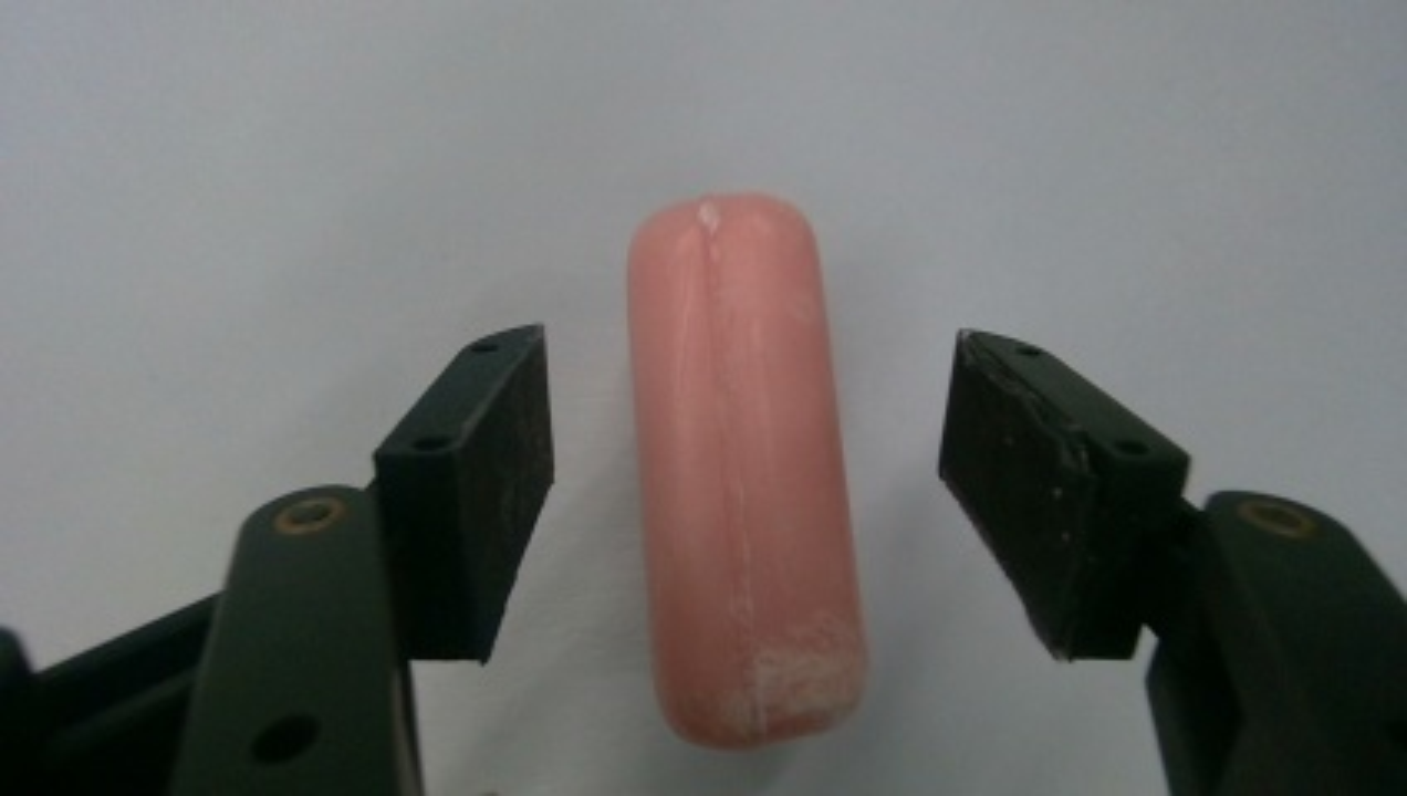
Question: I'm about to grab the pink sausage. How wide is it? Tell me briefly.
Answer: Something like 2.8 centimeters.

Question: From the image, estimate how long the pink sausage really is. Tell me briefly.
Answer: It's about 7.6 centimeters long.

Question: Can you tell how far the pink sausage is from the camera? Tell me briefly.
Answer: It's roughly 9.8 centimeters from the lens.

